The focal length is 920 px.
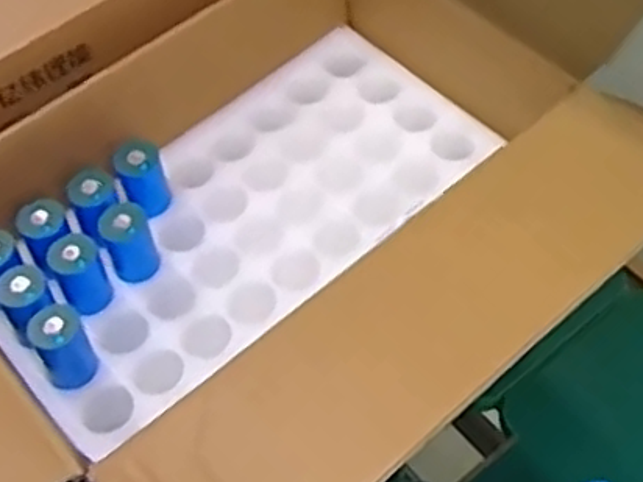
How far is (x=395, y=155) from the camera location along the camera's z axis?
2.818ft

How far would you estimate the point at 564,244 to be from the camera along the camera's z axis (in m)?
0.600

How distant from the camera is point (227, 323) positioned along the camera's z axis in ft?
2.529

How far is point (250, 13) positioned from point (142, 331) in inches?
12.12

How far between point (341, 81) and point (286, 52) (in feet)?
0.205

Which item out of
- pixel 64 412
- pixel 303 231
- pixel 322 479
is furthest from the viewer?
pixel 303 231

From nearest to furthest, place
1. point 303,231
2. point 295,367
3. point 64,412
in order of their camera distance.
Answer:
point 295,367, point 64,412, point 303,231

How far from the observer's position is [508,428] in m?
0.814

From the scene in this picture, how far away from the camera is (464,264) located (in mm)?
608

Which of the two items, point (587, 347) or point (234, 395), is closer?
point (234, 395)

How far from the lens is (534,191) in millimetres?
637

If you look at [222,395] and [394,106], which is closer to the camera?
[222,395]

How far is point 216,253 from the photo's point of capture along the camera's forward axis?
0.811 meters

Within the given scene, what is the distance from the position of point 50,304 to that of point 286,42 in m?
0.352

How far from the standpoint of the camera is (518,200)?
0.635m

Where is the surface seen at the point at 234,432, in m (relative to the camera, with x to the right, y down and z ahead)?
(-0.053, 0.119, 0.568)

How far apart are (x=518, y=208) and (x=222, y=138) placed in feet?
1.142

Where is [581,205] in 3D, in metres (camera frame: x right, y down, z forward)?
(0.173, -0.024, 0.618)

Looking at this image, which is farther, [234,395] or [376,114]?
[376,114]

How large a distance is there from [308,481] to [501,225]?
0.720 feet

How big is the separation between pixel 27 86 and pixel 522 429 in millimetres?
539

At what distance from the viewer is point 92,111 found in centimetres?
77.8

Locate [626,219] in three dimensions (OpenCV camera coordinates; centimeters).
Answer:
(20.0, -1.4, 60.6)
